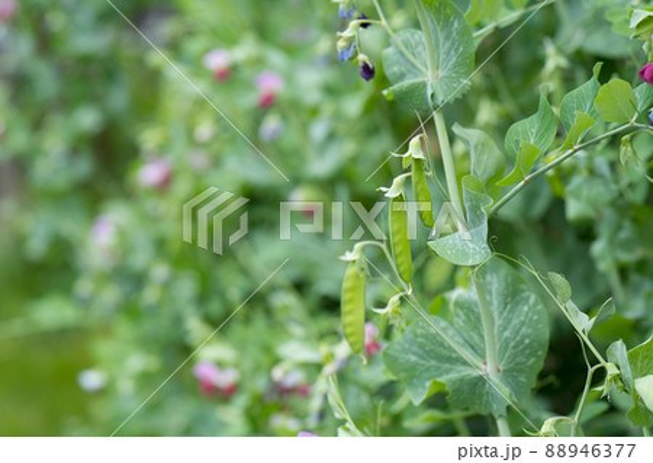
lens-to-green leaf located at column 469, row 340 distance:
67.7 centimetres
range to the green stem located at column 557, row 163:
61.8 centimetres
depth at the green pea pod located at column 354, row 306:
65.7 centimetres
more remote of the surface at column 434, row 96 and the surface at column 584, row 179:
The surface at column 584, row 179
the surface at column 421, row 341 range from camera:
67.3 centimetres
point-to-point distance the green leaf located at column 469, row 340–the green stem located at column 557, row 163:
12.5 centimetres
depth to the surface at column 652, row 362:
61.1 centimetres
